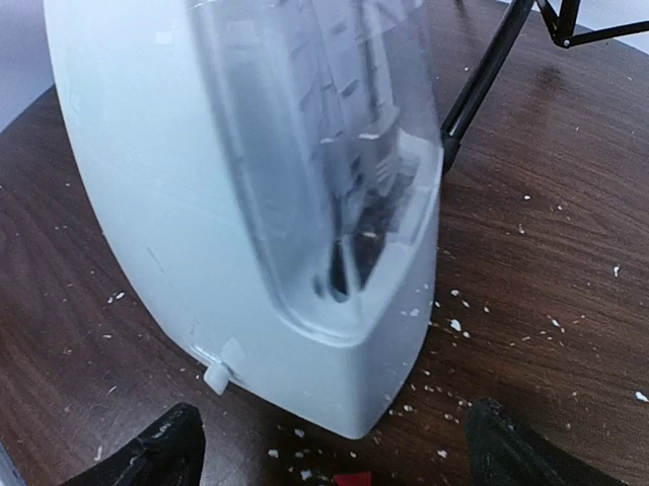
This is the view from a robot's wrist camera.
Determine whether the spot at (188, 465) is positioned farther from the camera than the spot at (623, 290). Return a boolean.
False
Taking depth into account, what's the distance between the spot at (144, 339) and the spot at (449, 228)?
~161 mm.
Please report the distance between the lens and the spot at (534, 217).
~165 mm.
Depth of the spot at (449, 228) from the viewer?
~166 mm.
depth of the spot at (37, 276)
~174 mm.
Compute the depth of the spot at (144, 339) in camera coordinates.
~146 mm.
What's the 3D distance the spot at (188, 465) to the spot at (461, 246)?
~146 mm.
